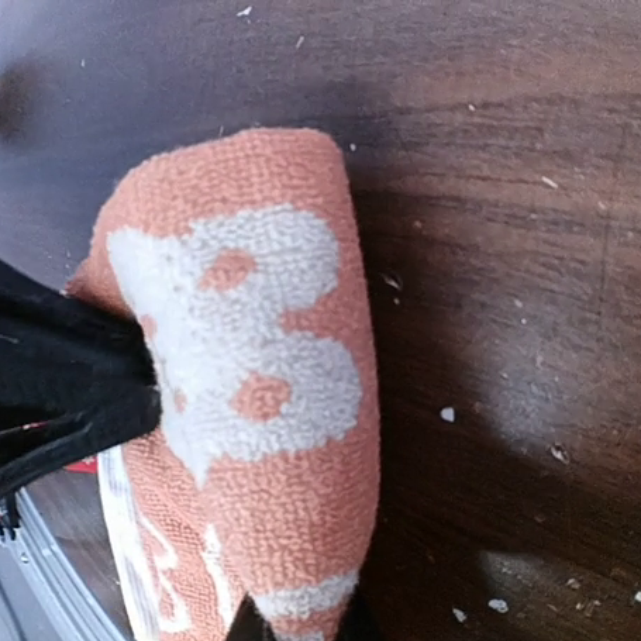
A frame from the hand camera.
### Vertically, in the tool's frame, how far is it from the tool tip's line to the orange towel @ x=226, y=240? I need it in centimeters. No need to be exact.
up by 7 cm

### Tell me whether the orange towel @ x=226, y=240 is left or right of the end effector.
left

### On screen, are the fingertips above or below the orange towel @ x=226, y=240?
below

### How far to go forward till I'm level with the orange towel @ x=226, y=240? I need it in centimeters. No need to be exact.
1 cm

